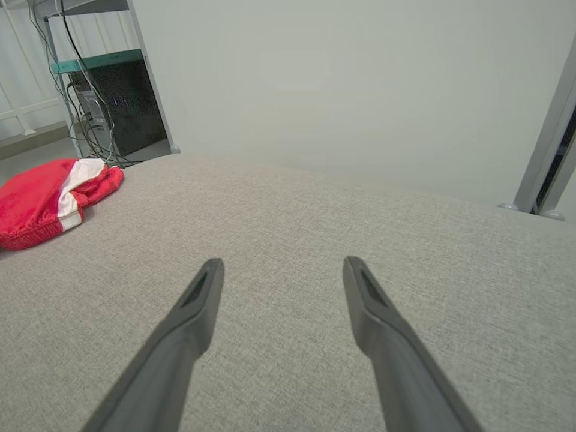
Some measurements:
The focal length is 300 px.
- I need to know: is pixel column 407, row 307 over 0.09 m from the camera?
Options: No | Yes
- Yes
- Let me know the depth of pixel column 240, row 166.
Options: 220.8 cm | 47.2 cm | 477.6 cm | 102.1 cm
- 47.2 cm
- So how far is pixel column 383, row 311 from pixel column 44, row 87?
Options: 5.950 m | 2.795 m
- 2.795 m
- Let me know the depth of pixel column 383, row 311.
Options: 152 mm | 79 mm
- 79 mm
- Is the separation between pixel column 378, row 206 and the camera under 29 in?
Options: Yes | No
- Yes
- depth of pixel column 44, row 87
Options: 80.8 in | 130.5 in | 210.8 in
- 80.8 in
